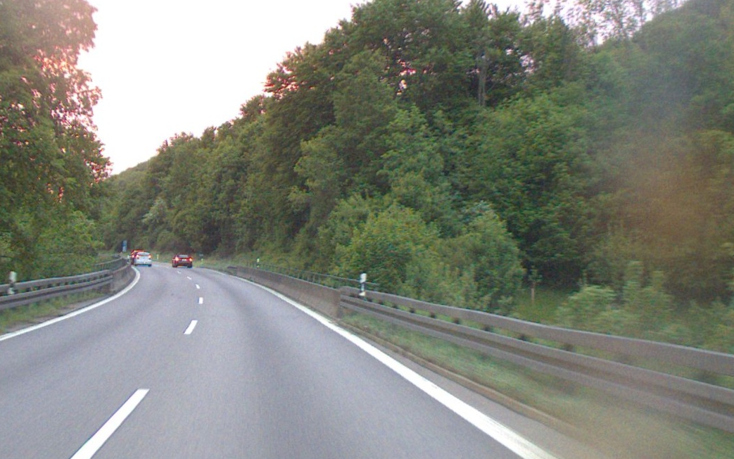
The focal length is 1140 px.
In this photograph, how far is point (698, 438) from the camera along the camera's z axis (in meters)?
8.92

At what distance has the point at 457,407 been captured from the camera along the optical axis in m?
13.3

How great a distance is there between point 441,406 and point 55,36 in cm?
4718

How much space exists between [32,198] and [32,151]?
717 cm

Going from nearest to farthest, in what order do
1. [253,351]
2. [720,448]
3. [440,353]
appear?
[720,448] → [440,353] → [253,351]

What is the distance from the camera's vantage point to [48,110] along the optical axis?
2189 inches

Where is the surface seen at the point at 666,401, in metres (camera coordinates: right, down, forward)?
(2.57, 1.41, 9.87)

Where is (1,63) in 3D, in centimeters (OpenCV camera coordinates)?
(-1607, -694, 4936)

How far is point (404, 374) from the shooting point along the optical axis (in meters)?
17.5

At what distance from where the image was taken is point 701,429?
9.25 meters

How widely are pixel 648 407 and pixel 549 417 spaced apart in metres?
1.34

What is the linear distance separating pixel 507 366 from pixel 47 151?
1526 inches

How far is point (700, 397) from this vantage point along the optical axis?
9.36m

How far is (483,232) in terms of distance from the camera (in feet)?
241

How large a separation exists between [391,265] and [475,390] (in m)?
51.6

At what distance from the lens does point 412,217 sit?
76.9m

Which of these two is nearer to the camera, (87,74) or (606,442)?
(606,442)

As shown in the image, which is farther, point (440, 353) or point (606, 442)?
point (440, 353)

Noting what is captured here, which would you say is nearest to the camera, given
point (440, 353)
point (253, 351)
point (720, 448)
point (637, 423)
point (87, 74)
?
point (720, 448)

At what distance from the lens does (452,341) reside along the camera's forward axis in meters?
19.9

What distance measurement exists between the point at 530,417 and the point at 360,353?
30.0ft

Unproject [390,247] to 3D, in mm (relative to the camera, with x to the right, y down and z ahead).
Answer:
(1337, 1008, 66254)
